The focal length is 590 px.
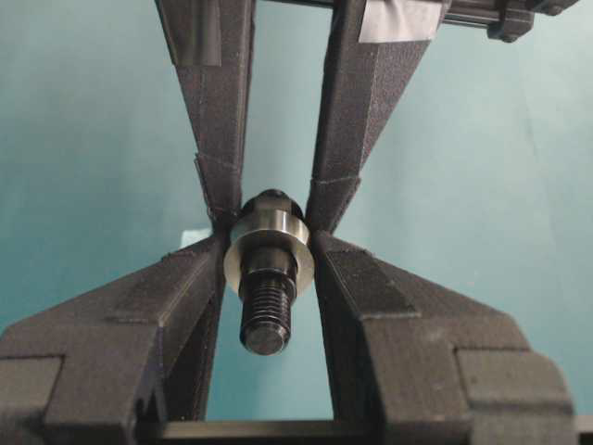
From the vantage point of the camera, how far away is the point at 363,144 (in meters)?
0.16

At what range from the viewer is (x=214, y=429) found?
0.07m

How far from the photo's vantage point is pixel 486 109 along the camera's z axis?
365 mm

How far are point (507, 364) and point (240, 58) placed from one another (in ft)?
0.33

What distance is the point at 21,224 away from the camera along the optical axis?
0.26 metres

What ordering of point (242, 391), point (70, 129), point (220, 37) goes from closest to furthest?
point (220, 37) < point (242, 391) < point (70, 129)

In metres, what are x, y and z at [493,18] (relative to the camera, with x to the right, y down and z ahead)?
(0.066, -0.063, 0.185)

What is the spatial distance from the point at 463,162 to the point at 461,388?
282 mm

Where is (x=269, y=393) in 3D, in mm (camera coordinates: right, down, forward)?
(-7, 71, 241)

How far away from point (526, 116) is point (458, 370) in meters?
0.34

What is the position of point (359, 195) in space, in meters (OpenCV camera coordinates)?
(0.038, -0.012, 0.306)

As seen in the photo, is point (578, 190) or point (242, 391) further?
point (578, 190)

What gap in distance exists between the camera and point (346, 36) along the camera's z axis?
14.5cm

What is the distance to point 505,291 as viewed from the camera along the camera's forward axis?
29.4 cm

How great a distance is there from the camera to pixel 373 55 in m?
0.15

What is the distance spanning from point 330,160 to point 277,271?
0.108 feet

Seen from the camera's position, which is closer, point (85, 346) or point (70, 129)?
point (85, 346)

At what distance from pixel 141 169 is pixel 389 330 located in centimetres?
22.4

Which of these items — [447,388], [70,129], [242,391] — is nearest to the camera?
[447,388]

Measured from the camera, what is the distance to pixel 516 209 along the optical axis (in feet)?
1.07

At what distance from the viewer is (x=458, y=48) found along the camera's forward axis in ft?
1.28

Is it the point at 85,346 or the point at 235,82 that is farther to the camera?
the point at 235,82

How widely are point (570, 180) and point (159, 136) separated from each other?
23.9 centimetres
